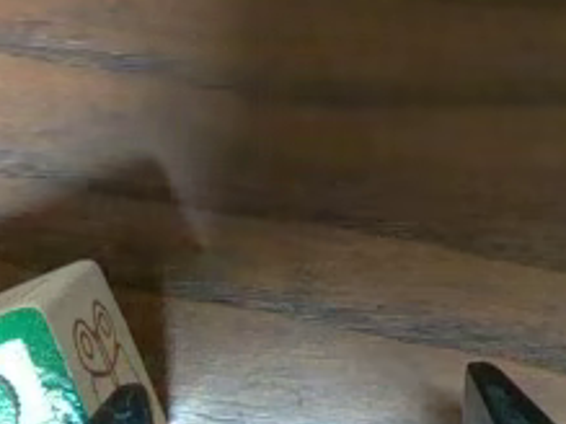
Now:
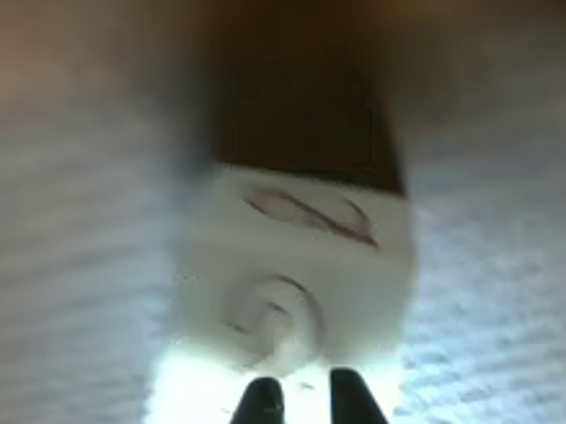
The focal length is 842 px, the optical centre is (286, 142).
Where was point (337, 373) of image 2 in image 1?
on the gripper
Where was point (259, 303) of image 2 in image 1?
out of view
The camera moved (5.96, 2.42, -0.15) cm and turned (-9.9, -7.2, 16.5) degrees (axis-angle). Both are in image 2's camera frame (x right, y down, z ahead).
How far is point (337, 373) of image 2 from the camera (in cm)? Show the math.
Same point in image 1: it moves with the camera, so can't triangulate
Estimated depth: about 9.8 cm
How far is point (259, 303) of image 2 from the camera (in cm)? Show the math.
Same point in image 1: out of view, so can't triangulate
Estimated depth: about 10.8 cm
